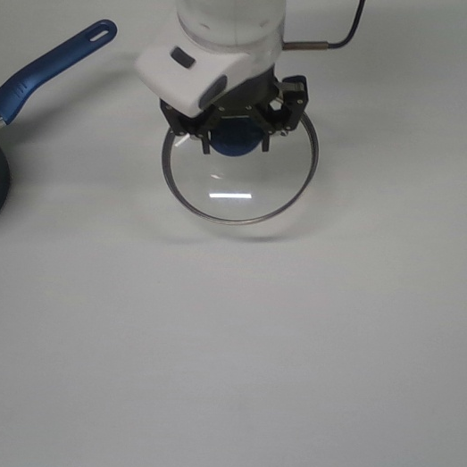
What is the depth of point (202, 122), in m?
0.764
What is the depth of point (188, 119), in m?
0.785
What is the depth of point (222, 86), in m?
0.635
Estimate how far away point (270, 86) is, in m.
0.707
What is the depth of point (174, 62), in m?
0.624
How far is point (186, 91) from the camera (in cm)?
61.8
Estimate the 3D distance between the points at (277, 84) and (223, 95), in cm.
7.6
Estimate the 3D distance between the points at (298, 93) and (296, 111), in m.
0.023
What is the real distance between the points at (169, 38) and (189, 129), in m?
0.168
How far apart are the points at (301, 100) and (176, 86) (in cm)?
16.0
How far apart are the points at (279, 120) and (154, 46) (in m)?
0.190
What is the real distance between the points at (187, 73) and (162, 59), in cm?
2.4
